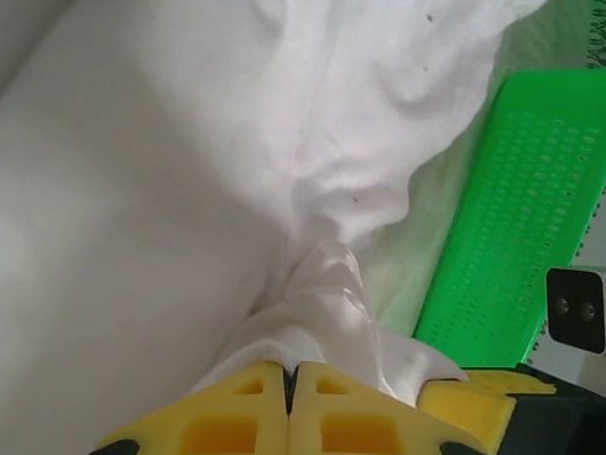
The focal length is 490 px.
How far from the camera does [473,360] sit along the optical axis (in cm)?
44.2

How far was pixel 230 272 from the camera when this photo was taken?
0.559 feet

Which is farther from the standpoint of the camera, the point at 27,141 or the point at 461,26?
the point at 461,26

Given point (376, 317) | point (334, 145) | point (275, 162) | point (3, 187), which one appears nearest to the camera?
point (3, 187)

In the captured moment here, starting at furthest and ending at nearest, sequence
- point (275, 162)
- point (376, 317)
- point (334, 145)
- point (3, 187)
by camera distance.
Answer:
point (376, 317) > point (334, 145) > point (275, 162) > point (3, 187)

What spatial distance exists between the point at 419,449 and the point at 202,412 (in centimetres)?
3.1

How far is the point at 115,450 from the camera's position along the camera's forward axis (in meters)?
0.061

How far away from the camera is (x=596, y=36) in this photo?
516mm

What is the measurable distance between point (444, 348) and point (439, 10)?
1.107ft

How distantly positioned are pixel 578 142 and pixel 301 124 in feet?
0.942

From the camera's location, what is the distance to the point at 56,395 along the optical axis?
13.3 cm

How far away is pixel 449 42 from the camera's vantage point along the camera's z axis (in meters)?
0.218

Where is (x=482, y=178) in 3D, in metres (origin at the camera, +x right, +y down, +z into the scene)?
(0.156, -0.043, 0.426)

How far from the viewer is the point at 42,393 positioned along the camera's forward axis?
129mm

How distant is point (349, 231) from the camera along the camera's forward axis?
0.679ft

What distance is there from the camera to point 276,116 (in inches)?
6.02

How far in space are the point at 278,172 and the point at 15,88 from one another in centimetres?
8.8

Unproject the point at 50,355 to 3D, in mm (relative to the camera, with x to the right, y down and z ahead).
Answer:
(-67, 34, 127)

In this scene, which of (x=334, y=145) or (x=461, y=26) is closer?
(x=334, y=145)

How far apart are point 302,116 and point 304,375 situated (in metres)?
0.104

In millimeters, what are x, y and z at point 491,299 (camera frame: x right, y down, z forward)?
(162, 62, 425)

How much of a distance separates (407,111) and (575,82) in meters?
0.243

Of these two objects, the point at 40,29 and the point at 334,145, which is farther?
the point at 334,145
